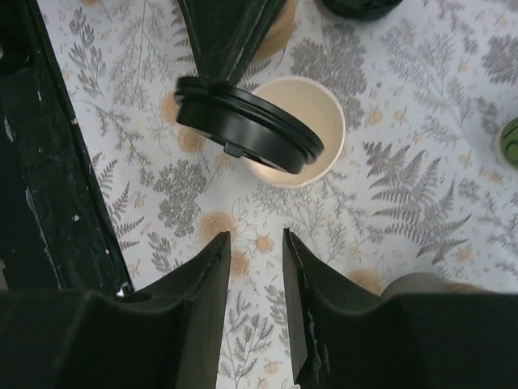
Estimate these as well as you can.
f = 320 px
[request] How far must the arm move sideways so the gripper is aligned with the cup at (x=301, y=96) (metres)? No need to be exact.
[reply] right: 0.03
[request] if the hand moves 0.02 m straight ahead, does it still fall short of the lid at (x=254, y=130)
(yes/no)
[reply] yes
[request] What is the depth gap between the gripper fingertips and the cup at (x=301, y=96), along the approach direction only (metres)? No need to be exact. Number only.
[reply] 0.15
